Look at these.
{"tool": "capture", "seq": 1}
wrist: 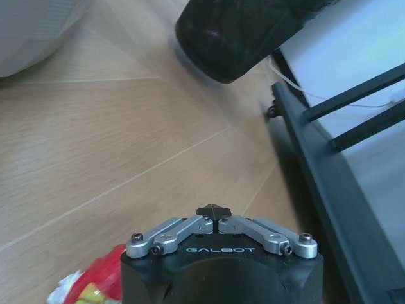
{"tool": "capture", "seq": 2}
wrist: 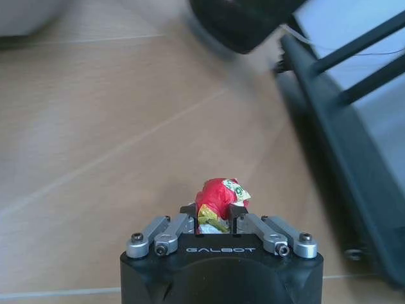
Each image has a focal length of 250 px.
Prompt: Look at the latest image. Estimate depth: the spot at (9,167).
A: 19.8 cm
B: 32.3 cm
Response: A

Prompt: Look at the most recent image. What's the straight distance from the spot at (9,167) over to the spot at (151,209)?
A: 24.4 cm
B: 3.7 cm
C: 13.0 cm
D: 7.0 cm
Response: C

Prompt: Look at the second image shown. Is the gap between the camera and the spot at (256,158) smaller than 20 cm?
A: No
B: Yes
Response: A

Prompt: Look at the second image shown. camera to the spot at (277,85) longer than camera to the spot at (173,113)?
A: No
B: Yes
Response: B

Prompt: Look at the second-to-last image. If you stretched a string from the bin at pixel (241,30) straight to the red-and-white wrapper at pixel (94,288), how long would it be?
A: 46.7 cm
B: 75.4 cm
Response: A

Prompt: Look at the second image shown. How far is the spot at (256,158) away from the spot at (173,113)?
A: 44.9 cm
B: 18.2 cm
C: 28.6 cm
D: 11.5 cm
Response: B

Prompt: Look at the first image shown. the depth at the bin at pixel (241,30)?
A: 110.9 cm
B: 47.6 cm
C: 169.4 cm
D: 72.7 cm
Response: B

